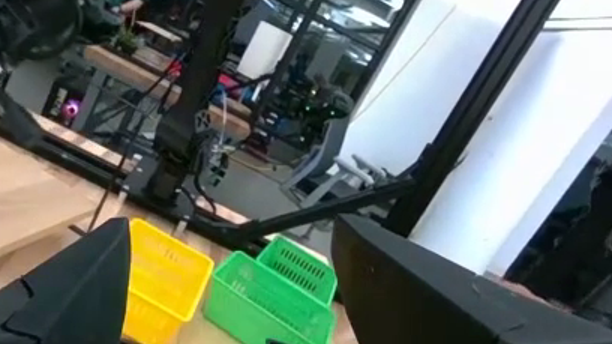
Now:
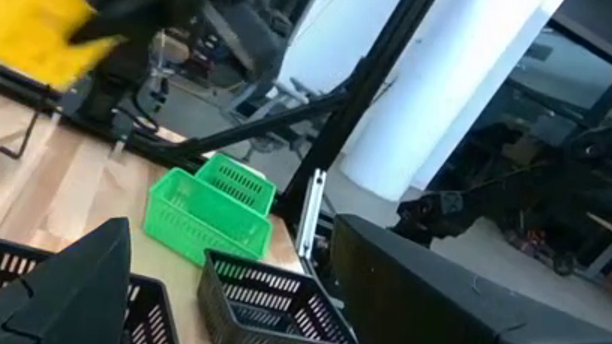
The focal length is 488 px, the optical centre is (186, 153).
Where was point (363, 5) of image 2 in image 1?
[430, 86]
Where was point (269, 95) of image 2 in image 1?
[330, 172]
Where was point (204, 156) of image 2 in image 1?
[266, 239]
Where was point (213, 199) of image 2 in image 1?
[274, 284]
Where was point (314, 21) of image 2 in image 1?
[376, 99]
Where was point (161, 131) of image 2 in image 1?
[221, 210]
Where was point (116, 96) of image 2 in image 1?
[180, 177]
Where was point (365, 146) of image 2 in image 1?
[434, 226]
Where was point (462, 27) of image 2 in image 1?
[537, 105]
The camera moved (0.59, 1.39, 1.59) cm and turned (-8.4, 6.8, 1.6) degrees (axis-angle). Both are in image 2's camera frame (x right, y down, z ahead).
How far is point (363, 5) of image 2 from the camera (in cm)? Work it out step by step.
In image 1: (430, 86)
Lens distortion: small
Corrected for the turn = (430, 86) rotated by (8.4, -6.8, -1.6) degrees = (365, 10)
Shift in y = 10 − 5 = 5 px, too small to triangulate
Estimated depth ≈ 358.7 cm
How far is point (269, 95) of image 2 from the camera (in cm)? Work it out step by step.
In image 1: (330, 172)
Lens distortion: small
Corrected for the turn = (330, 172) rotated by (8.4, -6.8, -1.6) degrees = (269, 97)
Shift in y = 97 − 95 = 2 px, too small to triangulate
Estimated depth ≈ 278.6 cm
